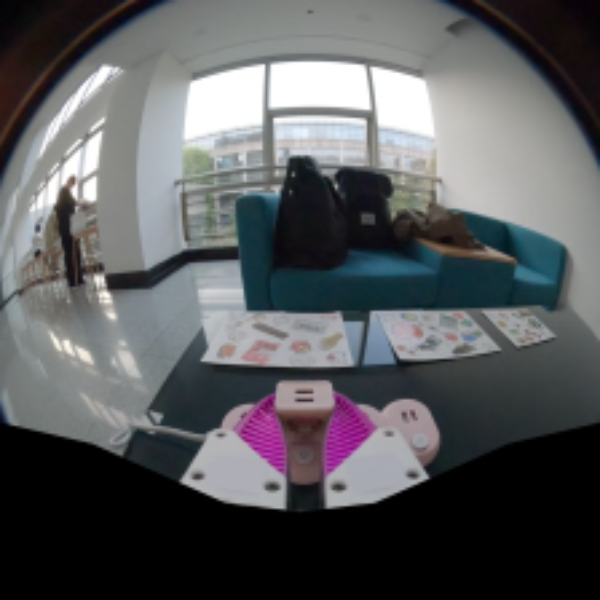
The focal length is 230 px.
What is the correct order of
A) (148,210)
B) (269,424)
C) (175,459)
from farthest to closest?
(148,210) → (175,459) → (269,424)

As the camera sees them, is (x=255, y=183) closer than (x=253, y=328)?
No

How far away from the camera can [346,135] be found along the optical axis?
2.23m

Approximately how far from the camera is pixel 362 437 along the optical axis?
92 millimetres

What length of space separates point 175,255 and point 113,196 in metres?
1.12

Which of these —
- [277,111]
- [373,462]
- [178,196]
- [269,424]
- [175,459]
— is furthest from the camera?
[178,196]

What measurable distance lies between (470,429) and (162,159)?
3.06m

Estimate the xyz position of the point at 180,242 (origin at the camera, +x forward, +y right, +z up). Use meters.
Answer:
(2.642, -1.519, 0.722)

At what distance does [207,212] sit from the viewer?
8.633 ft

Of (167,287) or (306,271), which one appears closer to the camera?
(306,271)

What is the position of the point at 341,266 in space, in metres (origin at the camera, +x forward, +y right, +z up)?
(0.801, 0.142, 0.114)

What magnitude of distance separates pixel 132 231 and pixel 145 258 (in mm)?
331

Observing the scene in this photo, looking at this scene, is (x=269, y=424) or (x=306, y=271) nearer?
(x=269, y=424)

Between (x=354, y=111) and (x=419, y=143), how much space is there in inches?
34.32

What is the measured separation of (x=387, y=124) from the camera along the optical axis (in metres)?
2.06

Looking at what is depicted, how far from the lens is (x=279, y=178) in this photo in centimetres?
244.2

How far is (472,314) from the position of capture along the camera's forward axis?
404 mm

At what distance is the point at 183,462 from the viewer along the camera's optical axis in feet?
0.53

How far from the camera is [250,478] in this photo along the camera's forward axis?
0.06 metres

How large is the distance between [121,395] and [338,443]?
1.19 m

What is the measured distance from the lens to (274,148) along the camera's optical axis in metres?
2.36

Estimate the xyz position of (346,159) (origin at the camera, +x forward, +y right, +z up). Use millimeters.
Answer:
(2351, 541, 1633)

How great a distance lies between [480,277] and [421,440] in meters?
0.82
